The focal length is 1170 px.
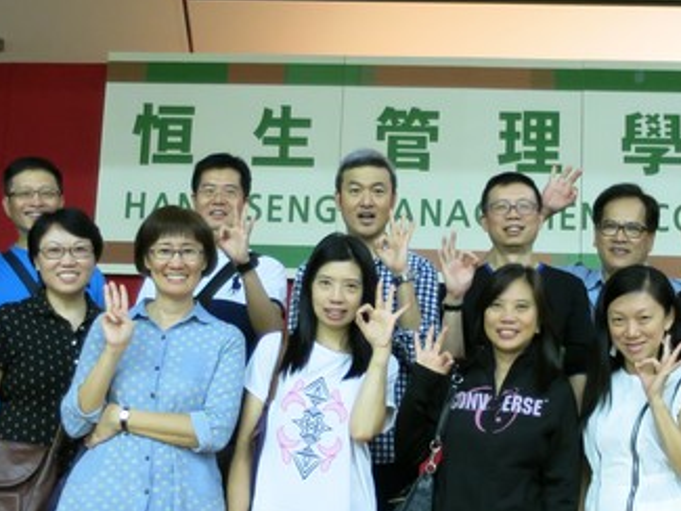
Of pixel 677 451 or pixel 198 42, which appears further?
pixel 198 42

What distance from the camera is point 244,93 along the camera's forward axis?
503 centimetres

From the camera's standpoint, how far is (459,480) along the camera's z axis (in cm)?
251

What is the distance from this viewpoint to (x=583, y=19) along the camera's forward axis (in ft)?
21.4

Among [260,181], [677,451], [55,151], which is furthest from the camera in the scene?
[55,151]

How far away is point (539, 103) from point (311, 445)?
112 inches

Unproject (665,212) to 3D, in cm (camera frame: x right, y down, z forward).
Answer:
(136, -18, 482)

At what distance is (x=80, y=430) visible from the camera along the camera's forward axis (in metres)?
2.57

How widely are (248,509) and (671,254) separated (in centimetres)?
281

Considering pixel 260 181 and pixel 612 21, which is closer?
pixel 260 181

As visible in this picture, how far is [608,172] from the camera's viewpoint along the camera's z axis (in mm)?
4937

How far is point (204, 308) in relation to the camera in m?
2.89

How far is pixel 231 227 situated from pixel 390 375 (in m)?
0.65

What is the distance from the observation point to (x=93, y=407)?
8.36ft

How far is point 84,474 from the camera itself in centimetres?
256

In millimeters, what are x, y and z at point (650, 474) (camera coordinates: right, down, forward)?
(667, 471, 2462)

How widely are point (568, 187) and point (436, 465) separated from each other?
108 cm

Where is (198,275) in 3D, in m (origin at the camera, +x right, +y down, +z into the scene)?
(-0.32, 0.05, 2.69)

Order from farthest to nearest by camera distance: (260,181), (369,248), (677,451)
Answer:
(260,181)
(369,248)
(677,451)

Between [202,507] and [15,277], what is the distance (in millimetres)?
934

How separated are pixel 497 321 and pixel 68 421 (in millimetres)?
965

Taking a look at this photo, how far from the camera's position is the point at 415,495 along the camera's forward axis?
2597 millimetres

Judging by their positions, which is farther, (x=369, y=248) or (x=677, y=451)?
(x=369, y=248)
